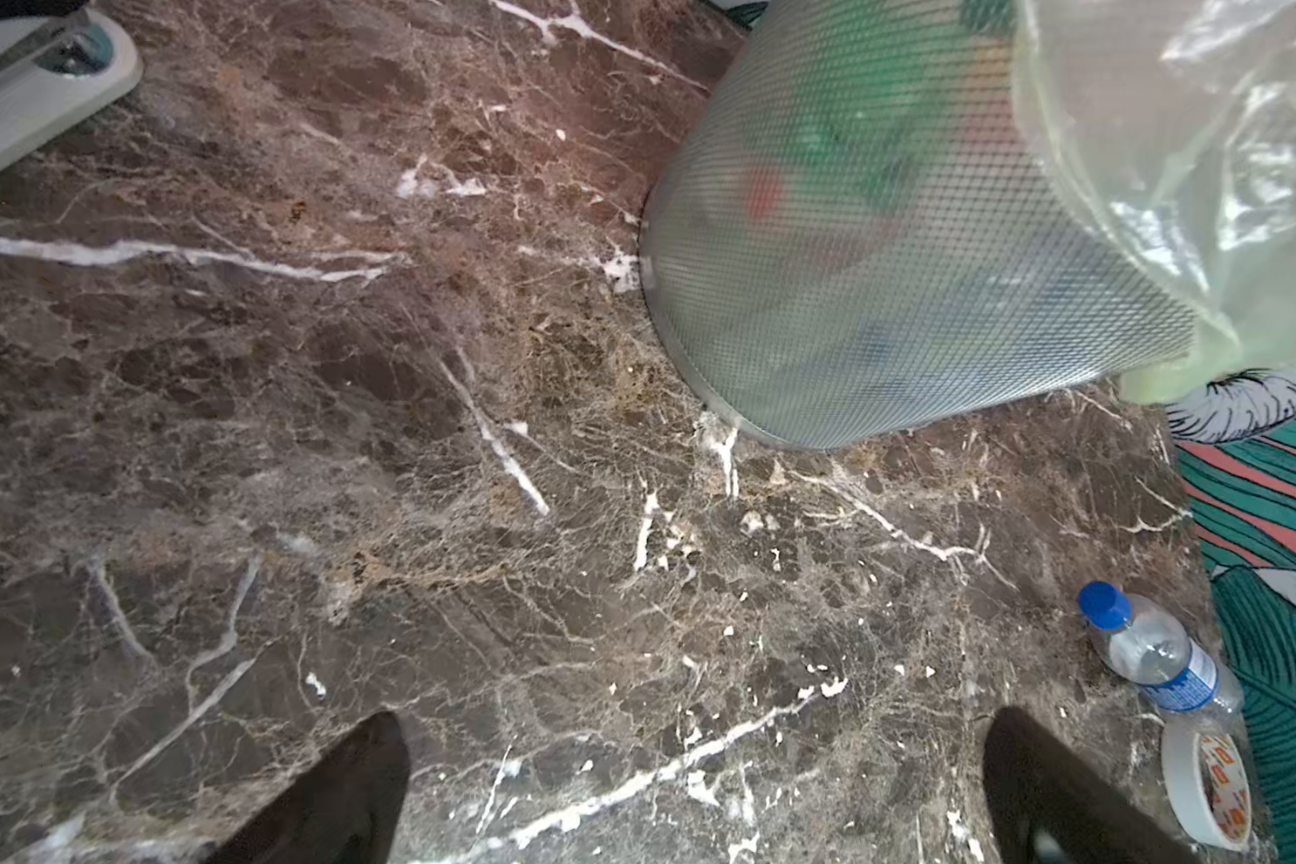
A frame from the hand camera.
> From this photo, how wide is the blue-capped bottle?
5.4cm or so.
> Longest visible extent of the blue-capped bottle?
About 14.4cm.
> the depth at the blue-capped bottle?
Somewhere near 44.8cm.
